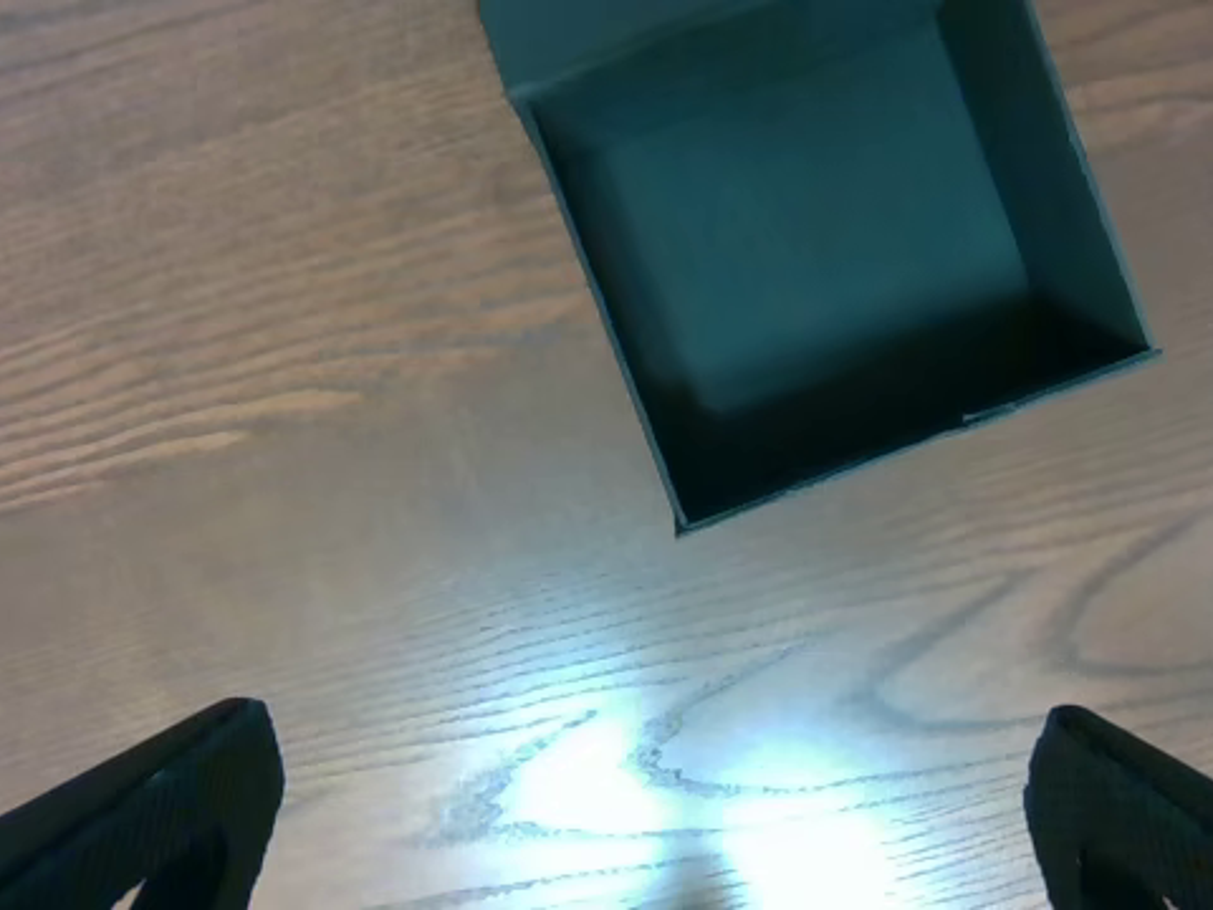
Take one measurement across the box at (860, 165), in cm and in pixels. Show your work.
Physical size ≈ 21.1 cm
Edges: (583, 266), (1061, 92)
Size in pixels = √((1061 - 583)² + (266 - 92)²) = 509 px
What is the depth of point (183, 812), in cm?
7.7
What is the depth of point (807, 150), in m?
0.389
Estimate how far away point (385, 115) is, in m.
0.393
